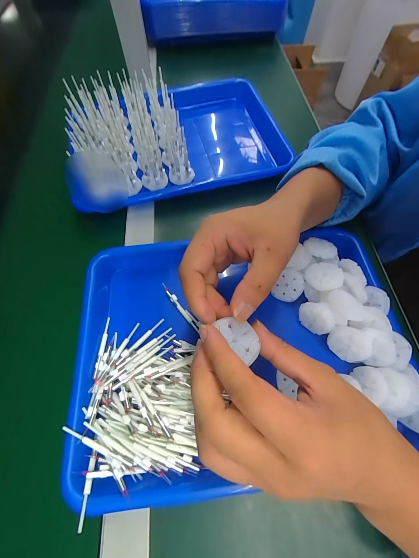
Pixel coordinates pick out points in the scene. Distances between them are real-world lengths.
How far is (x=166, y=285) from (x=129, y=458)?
0.556ft

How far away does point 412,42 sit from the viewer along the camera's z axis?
115.7 centimetres

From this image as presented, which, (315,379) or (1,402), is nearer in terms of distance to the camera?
(315,379)

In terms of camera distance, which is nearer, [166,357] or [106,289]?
[166,357]

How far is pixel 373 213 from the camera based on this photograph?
1.035 ft

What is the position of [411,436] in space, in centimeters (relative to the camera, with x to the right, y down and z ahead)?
(18.5, 14.5, 21.2)

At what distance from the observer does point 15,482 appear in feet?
1.841

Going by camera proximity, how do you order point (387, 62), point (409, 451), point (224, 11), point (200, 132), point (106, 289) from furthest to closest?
point (387, 62) → point (224, 11) → point (200, 132) → point (106, 289) → point (409, 451)

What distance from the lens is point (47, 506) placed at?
0.559 metres

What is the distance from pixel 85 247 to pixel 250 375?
740mm

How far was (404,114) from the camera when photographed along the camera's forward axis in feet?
0.853

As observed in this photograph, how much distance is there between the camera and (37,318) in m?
0.732

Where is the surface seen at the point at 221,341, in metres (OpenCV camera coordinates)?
(0.008, 0.042, 0.155)

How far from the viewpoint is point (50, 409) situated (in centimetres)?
67.5

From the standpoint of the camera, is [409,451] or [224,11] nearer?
[409,451]

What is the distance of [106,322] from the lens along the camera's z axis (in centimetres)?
27.3

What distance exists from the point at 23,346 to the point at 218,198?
29.13 inches

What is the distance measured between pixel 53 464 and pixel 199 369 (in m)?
0.773

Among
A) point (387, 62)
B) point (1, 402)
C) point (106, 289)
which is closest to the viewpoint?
point (106, 289)

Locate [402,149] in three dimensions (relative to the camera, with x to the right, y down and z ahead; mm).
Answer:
(219, -146, 270)

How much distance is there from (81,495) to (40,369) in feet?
2.203

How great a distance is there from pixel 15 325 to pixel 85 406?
666 mm

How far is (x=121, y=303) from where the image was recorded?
0.281 metres
